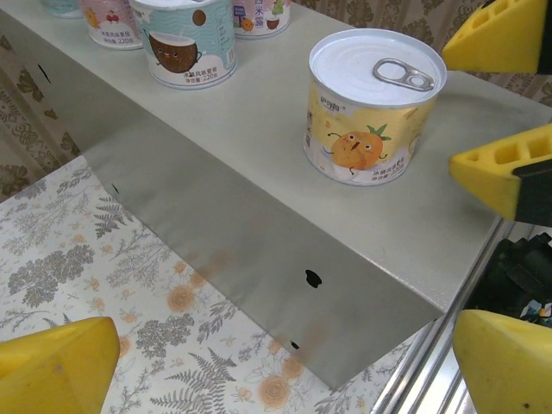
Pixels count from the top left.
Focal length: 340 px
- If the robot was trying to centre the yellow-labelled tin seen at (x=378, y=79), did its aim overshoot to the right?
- no
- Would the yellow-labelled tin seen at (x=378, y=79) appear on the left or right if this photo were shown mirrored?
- left
